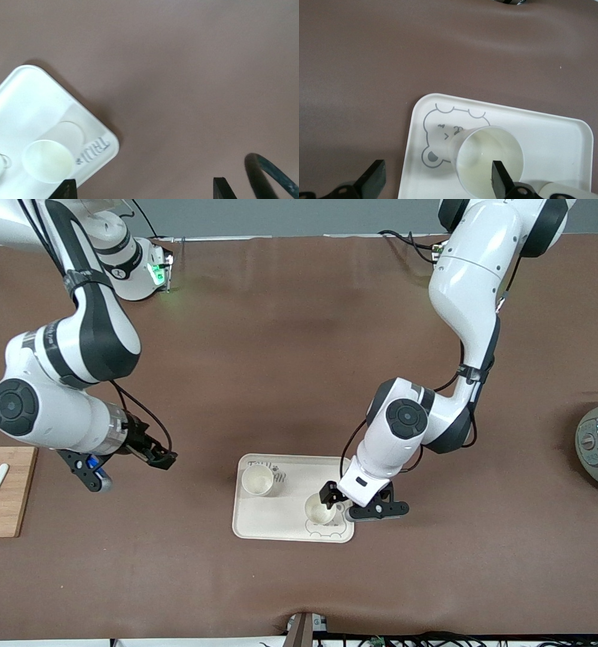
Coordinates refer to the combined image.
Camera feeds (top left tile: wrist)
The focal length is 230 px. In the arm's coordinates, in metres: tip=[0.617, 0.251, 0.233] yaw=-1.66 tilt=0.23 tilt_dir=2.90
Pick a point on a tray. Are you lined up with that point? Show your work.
Tray: at (26, 102)
Where the gripper would land: (156, 85)
Error right in the image ≈ -0.223 m
Error up in the image ≈ -0.030 m
Image right, in the arm's axes = (cos(yaw), sin(yaw)) = (cos(-1.66), sin(-1.66)) = (-0.089, -0.996)
Image up, in the arm's axes = (-sin(yaw), cos(yaw)) = (0.996, -0.089)
Move = error right × image right + error up × image up = -0.223 × (-0.089, -0.996) + (-0.030) × (0.996, -0.089) = (-0.010, 0.225) m
Goal = tip + move = (0.617, 0.251) + (-0.010, 0.225) = (0.607, 0.476) m
Length of the move = √((-0.010)² + 0.225²) = 0.225 m
Lined up (within 0.02 m)? 0.225 ≥ 0.02, so no
